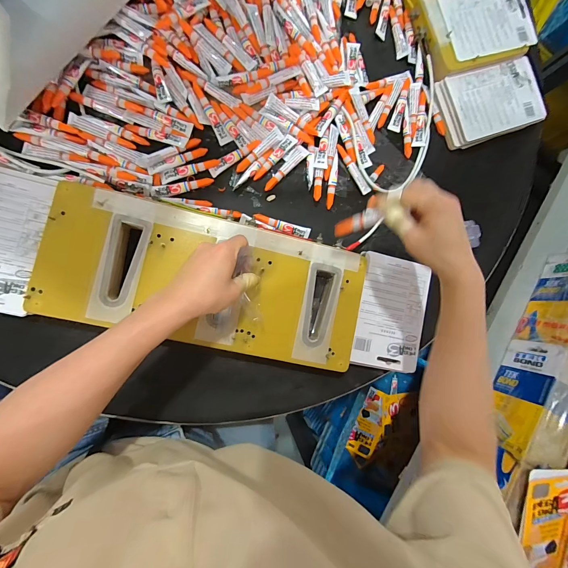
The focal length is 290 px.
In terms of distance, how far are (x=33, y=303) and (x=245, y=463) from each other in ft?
0.999

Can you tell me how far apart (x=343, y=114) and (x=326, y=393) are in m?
0.429

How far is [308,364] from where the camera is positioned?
0.395 m

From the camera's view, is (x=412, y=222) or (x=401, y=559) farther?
(x=412, y=222)

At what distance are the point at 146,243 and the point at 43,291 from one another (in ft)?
0.416

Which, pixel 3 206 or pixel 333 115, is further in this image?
pixel 333 115

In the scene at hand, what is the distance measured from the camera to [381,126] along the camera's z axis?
47.2cm

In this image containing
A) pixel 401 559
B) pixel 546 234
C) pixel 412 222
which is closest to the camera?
pixel 401 559

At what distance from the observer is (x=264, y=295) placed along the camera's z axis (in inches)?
15.44

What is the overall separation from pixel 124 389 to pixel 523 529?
54.4 centimetres

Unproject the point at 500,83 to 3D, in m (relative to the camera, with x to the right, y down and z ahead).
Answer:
(0.364, -0.337, 0.492)

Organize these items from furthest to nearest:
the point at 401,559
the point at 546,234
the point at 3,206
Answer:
the point at 546,234 → the point at 3,206 → the point at 401,559

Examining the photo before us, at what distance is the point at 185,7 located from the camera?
0.398 meters

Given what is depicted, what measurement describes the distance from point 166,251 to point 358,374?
1.063 ft

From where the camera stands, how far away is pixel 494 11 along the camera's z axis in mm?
489

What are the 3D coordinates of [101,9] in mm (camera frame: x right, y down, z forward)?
(-233, -349, 373)

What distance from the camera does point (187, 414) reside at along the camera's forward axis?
0.410 m

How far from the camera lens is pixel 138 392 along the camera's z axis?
38.8 centimetres

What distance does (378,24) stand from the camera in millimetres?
484

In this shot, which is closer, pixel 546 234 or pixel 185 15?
pixel 185 15

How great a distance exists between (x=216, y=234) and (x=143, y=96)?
0.711 ft

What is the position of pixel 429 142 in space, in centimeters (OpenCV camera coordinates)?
(24.2, -23.6, 48.6)

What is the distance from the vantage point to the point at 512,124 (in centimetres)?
49.1
